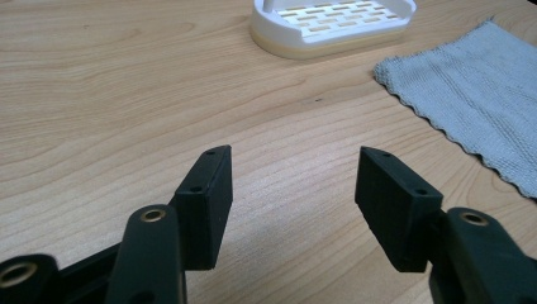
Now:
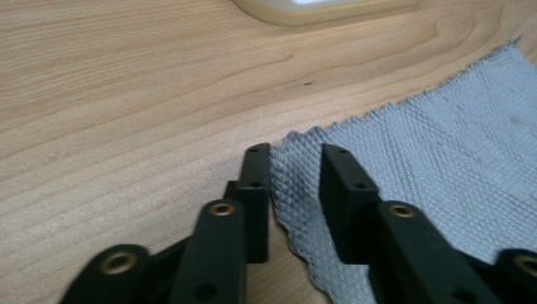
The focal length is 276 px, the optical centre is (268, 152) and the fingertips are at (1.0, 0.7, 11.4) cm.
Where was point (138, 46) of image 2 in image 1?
[192, 78]
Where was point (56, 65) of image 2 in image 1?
[138, 93]
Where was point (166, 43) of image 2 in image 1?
[211, 75]
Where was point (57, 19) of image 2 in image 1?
[135, 63]
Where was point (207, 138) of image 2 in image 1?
[247, 139]
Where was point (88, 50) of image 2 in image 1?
[157, 82]
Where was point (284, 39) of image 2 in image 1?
[297, 69]
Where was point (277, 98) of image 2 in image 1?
[296, 110]
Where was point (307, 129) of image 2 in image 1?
[322, 131]
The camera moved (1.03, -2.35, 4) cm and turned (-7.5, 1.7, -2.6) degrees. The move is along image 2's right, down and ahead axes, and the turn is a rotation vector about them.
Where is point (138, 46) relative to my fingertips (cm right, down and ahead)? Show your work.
Match in image 1: (192, 78)
Lens distortion: small
Corrected for the turn = (192, 78) rotated by (7.5, -1.7, 2.6) degrees = (184, 33)
Parallax in x = 184 − 138 = 46 px
Pixels from centre = 184 − 268 = -84 px
Depth = (focal length × move right − pixels from centre × move ahead) / parallax = (276 × 1.03 − (-84) × 4) / 46 = (284.28 − (-336)) / 46 = 620.28 / 46 = 13.5 cm
Right of the camera = (x − centre x) × depth / focal length = (138 − 268) × 13.5 / 276 = -6.4 cm
Down from the camera = (y − centre y) × depth / focal length = (46 − 152) × 13.5 / 276 = -5.2 cm
Offset = (right, down, depth) − fingertips = (-6.4, -5.2, 13.5) − (1.0, 0.7, 11.4) = (-7.4, -5.9, 2.1) cm
If I closed now, would that point be between the fingertips? no
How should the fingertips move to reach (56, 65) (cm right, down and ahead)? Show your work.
Match in image 1: (138, 93)
Lens distortion: small
Corrected for the turn = (138, 93) rotated by (7.5, -1.7, 2.6) degrees = (126, 46)
Parallax in x = 126 − 56 = 70 px
Pixels from centre = 126 − 268 = -142 px
Depth = (focal length × move right − pixels from centre × move ahead) / parallax = (276 × 1.03 − (-142) × 4) / 70 = (284.28 − (-568)) / 70 = 852.28 / 70 = 12.2 cm
Right of the camera = (x − centre x) × depth / focal length = (56 − 268) × 12.2 / 276 = -9.4 cm
Down from the camera = (y − centre y) × depth / focal length = (65 − 152) × 12.2 / 276 = -3.8 cm
Offset = (right, down, depth) − fingertips = (-9.4, -3.8, 12.2) − (1.0, 0.7, 11.4) = (-10.4, -4.5, 0.8) cm
If I closed now, would that point be between the fingertips? no
